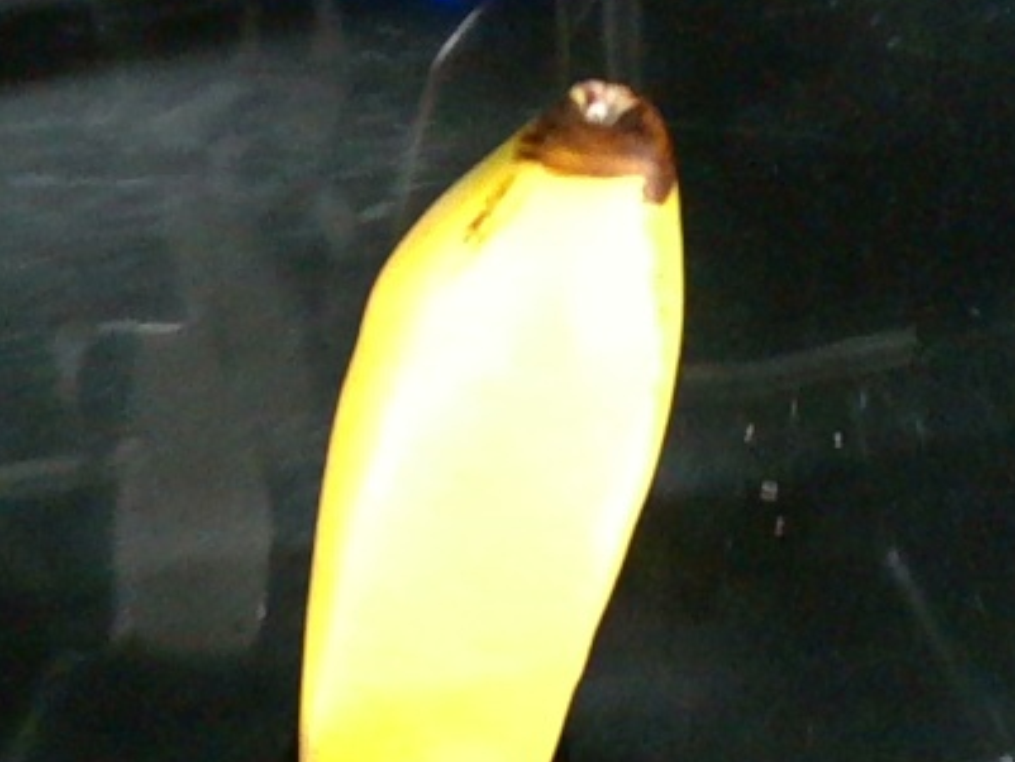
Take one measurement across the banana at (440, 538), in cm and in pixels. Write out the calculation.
Real span ≈ 3.5 cm
Endpoints: (322, 506), (610, 586)
Span in the image = √((610 − 322)² + (586 − 506)²) = 299 px
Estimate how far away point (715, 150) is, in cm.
17.0
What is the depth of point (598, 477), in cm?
10.7
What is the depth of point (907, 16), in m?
0.160
